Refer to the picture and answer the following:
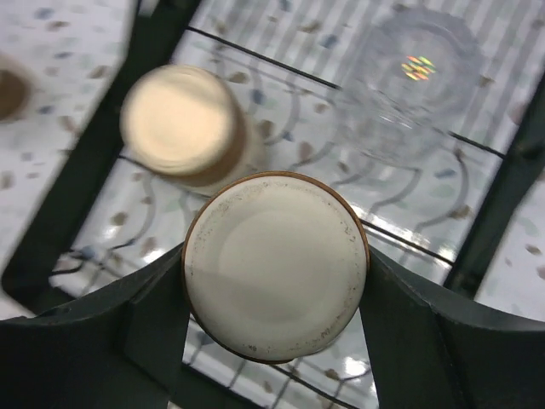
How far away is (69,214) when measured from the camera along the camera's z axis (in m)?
0.261

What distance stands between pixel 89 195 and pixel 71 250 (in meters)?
0.055

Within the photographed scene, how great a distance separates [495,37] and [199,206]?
11.41 inches

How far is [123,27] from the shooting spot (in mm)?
326

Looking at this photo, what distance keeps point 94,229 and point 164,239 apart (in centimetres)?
7.0

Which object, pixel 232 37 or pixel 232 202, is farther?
pixel 232 37

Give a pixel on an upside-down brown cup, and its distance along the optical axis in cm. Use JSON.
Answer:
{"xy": [276, 255], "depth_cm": 11.3}

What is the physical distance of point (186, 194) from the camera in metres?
0.297

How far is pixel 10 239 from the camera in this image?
12.41 inches

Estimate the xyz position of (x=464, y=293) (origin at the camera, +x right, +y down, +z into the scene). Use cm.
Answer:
(11.7, 5.3, 20.9)

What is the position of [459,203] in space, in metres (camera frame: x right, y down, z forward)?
(0.145, -0.005, 0.268)

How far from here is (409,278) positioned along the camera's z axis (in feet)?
0.329

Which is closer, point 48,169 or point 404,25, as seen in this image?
point 404,25

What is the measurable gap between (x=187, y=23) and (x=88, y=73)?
0.120 meters

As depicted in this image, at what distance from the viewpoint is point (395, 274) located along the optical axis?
3.99 inches

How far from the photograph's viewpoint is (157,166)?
0.187 m

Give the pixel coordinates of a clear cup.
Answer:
[409, 81]

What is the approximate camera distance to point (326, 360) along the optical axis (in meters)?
0.267

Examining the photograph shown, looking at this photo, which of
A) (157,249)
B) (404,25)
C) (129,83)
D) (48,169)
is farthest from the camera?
(48,169)
